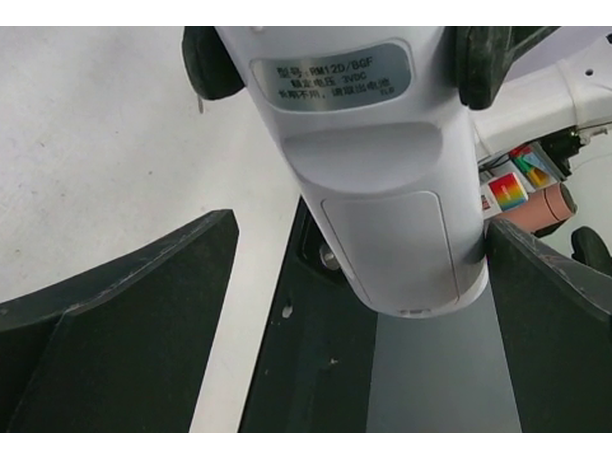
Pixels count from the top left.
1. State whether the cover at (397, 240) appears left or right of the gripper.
right
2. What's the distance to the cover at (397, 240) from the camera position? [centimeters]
11.8
